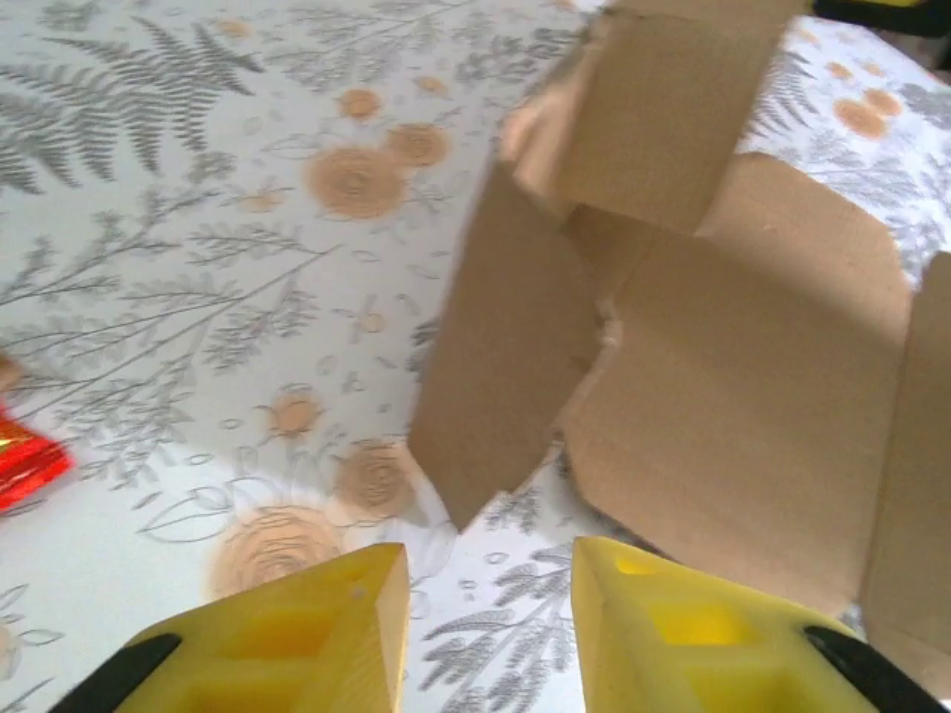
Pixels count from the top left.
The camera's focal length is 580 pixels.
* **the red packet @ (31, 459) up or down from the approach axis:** down
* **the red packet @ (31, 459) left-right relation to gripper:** left
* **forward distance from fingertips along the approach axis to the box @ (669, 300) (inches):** 8
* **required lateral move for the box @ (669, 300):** right
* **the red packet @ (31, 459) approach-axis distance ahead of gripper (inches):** 3
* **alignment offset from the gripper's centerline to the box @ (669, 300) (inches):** 3 right, 1 down
